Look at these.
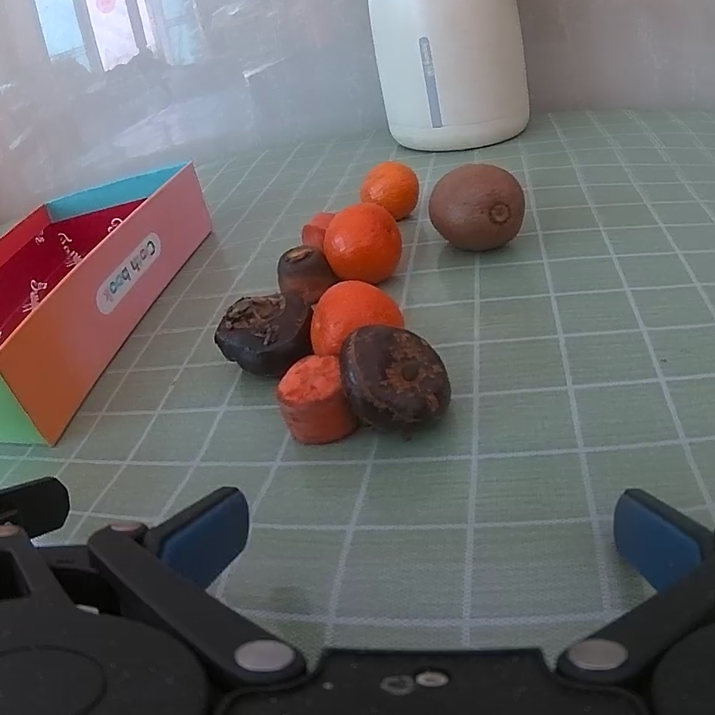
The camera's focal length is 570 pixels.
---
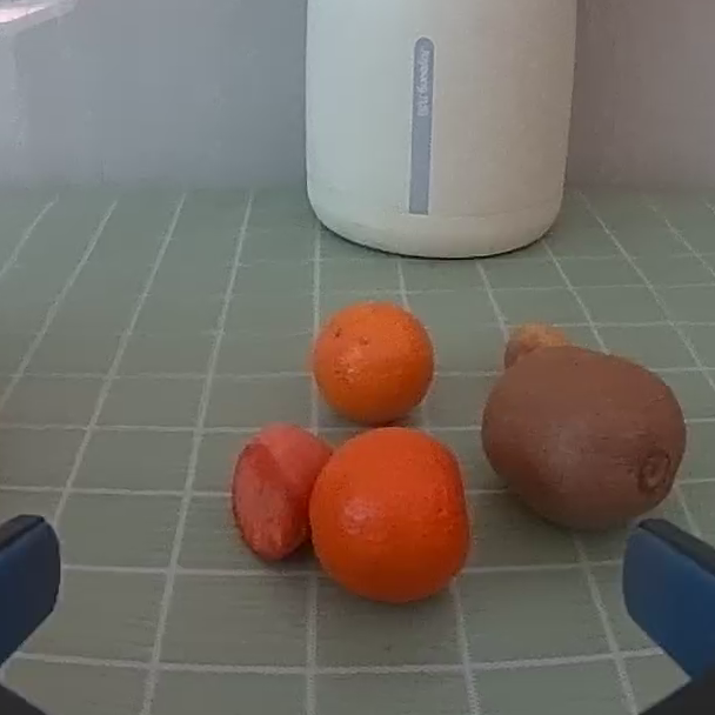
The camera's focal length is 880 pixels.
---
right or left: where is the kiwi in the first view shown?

Right.

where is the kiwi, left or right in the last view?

Right.

